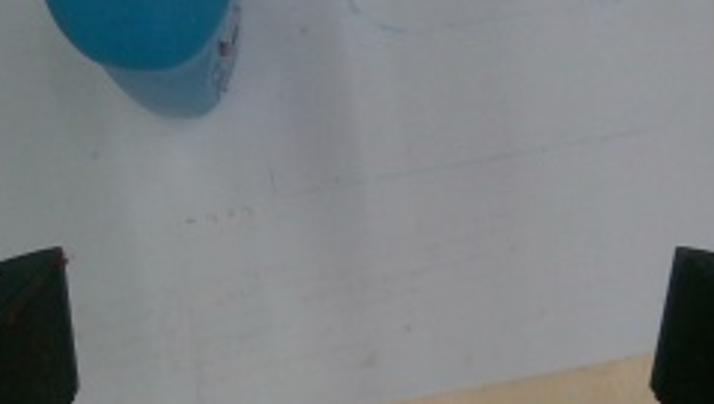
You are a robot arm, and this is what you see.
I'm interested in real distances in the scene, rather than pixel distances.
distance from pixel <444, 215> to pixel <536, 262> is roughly 6.0 cm
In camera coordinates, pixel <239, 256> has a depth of 33.3 cm.
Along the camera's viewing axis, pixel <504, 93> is 35.6 cm out.
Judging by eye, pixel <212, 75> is 22.9 cm from the camera.
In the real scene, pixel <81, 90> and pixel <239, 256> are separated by 11.5 cm, point to point.
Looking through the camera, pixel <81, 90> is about 31.3 cm away.
